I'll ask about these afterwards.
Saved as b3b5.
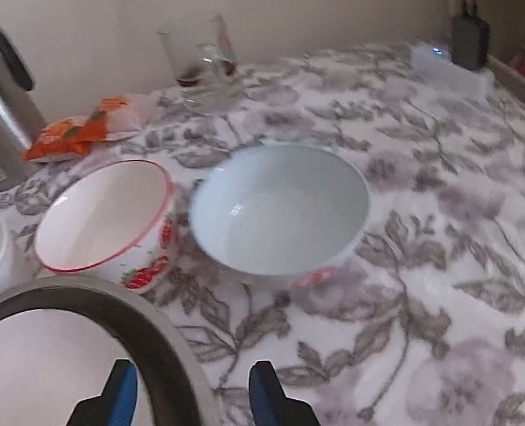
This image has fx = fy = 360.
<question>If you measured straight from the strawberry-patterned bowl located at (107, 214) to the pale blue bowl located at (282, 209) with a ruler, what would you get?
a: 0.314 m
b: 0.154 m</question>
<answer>b: 0.154 m</answer>
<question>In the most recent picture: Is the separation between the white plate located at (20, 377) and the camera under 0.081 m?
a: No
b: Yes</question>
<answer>a: No</answer>
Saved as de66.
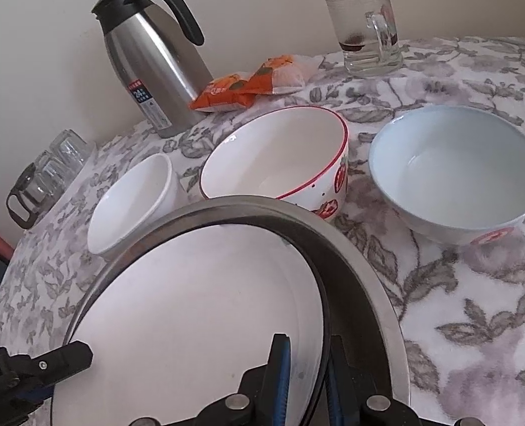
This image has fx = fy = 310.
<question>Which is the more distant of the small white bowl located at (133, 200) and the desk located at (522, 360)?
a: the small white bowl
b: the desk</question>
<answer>a: the small white bowl</answer>
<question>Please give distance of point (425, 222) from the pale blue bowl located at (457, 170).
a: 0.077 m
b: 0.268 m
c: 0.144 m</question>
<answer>a: 0.077 m</answer>
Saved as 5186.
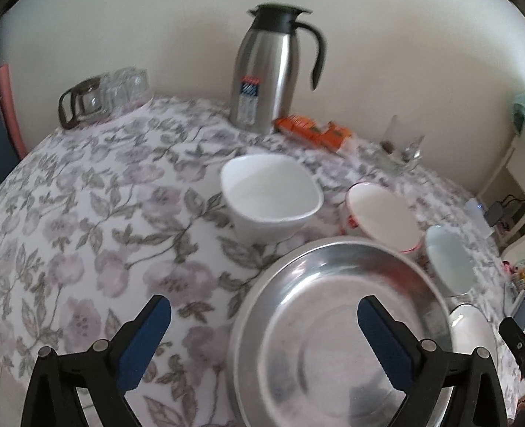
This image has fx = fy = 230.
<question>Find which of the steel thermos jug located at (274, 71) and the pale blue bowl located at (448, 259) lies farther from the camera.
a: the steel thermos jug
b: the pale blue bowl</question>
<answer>a: the steel thermos jug</answer>
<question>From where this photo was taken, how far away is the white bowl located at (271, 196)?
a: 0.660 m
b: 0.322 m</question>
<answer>b: 0.322 m</answer>
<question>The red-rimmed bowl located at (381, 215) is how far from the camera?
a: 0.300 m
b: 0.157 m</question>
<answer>a: 0.300 m</answer>
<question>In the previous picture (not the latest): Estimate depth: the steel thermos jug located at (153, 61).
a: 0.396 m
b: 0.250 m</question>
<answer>a: 0.396 m</answer>
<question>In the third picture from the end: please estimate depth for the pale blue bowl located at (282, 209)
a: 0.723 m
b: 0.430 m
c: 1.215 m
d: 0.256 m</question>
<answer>d: 0.256 m</answer>
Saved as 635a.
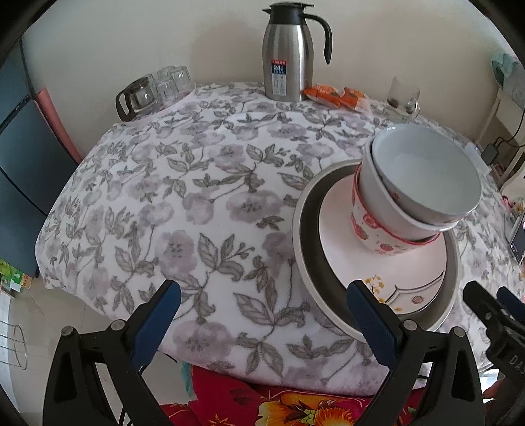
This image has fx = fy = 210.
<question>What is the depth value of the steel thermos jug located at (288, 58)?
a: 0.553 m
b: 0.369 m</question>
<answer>b: 0.369 m</answer>
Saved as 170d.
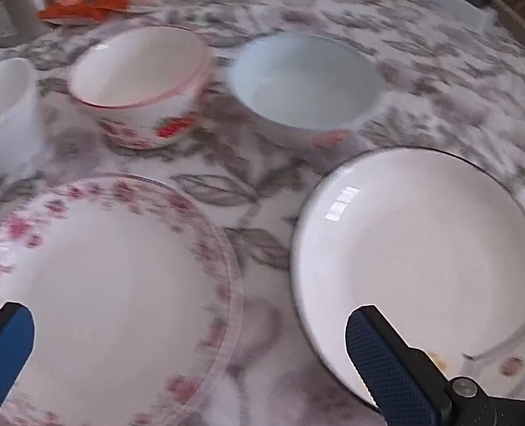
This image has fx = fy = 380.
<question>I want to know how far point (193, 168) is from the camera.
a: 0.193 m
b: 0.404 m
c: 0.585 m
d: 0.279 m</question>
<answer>d: 0.279 m</answer>
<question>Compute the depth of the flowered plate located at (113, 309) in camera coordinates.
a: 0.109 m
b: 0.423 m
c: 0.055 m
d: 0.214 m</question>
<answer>d: 0.214 m</answer>
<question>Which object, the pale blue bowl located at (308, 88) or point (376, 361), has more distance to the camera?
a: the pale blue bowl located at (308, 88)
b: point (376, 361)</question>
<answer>a: the pale blue bowl located at (308, 88)</answer>
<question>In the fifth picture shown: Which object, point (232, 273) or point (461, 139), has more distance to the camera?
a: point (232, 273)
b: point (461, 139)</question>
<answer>b: point (461, 139)</answer>
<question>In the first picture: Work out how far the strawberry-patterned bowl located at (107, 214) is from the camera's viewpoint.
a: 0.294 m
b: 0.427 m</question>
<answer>a: 0.294 m</answer>
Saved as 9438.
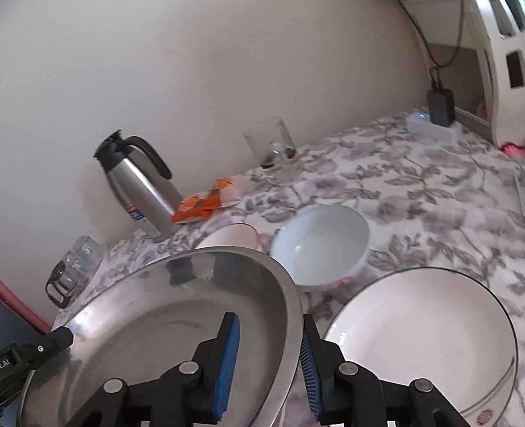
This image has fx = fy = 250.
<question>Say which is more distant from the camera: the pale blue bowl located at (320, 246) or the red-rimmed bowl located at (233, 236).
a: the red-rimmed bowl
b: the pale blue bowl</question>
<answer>a: the red-rimmed bowl</answer>
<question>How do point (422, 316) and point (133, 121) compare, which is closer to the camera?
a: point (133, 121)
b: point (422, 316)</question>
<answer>b: point (422, 316)</answer>
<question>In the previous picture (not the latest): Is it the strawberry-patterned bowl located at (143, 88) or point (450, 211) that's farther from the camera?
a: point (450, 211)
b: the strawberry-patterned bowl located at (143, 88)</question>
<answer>b: the strawberry-patterned bowl located at (143, 88)</answer>
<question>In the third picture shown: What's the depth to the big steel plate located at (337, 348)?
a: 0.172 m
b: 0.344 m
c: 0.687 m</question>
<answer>a: 0.172 m</answer>
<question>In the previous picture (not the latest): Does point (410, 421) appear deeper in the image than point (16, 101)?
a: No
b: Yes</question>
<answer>a: No</answer>
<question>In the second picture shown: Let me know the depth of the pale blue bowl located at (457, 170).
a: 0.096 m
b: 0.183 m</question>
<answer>b: 0.183 m</answer>
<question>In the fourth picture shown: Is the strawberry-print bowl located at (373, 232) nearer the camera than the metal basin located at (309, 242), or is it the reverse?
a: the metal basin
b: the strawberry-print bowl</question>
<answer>b: the strawberry-print bowl</answer>
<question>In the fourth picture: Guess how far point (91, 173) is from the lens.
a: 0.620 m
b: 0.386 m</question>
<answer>b: 0.386 m</answer>
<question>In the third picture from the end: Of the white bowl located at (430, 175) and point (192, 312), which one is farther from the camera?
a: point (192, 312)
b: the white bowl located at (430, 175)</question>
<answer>a: point (192, 312)</answer>
